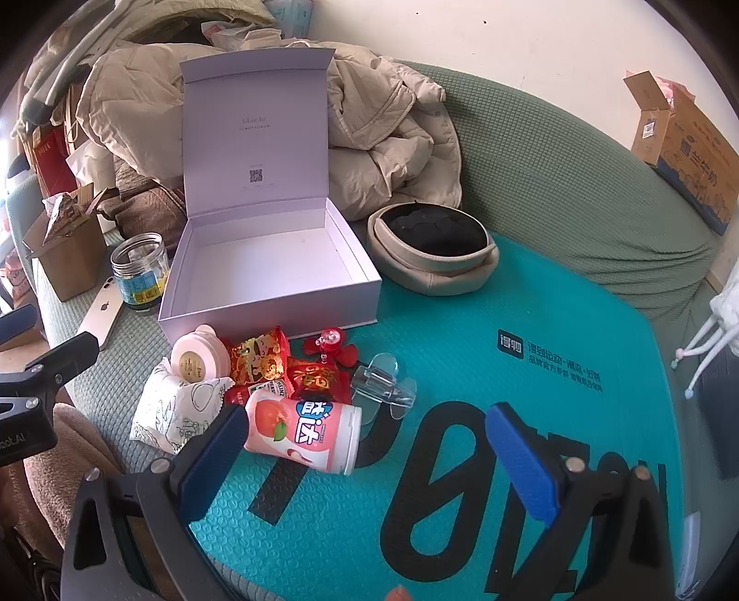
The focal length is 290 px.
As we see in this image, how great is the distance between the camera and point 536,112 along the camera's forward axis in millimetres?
367

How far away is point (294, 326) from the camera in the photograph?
27.7cm

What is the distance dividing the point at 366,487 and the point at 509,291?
35.0 centimetres

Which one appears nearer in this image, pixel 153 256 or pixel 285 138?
pixel 153 256

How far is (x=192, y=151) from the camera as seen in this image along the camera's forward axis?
30.0 centimetres

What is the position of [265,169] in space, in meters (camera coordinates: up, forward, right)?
(0.221, 0.358, -0.149)

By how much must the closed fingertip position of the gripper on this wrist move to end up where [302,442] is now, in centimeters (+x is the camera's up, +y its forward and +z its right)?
(-4.5, 4.4, -4.4)

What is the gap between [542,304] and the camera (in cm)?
39.1

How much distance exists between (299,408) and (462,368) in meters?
0.182

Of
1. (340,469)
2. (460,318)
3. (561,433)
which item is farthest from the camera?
(460,318)

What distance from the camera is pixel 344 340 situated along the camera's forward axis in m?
0.277

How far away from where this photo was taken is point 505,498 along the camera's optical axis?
0.640ft

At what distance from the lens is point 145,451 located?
17.8cm

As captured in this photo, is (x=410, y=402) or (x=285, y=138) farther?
(x=285, y=138)

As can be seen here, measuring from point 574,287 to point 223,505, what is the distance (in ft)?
2.061

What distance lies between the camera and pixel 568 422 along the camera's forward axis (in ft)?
0.824

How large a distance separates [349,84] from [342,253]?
347mm

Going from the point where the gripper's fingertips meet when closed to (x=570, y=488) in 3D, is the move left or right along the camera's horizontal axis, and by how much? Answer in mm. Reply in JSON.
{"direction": "right", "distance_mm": 54}

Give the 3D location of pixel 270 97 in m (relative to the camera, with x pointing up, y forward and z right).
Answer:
(0.329, 0.307, -0.142)

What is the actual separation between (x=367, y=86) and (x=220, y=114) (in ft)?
0.939

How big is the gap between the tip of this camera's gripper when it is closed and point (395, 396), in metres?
0.119

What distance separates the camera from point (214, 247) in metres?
0.382

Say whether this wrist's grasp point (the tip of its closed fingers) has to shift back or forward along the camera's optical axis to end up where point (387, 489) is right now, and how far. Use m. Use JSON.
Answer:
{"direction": "forward", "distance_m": 0.069}

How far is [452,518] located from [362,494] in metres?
0.078

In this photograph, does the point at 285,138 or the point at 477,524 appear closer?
the point at 477,524

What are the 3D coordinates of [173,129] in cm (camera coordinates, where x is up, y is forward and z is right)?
(27.3, 26.7, -27.7)

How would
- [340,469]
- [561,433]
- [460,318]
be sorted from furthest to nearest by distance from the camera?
[460,318] > [561,433] > [340,469]
